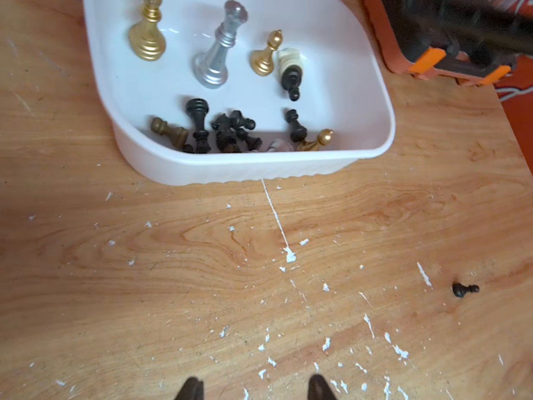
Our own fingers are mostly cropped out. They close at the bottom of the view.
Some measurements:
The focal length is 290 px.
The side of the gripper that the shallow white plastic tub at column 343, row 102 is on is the right.
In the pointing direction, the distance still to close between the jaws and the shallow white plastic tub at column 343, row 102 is 27.0 centimeters.
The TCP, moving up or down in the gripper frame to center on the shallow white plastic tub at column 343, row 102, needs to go 5.4 centimeters up.
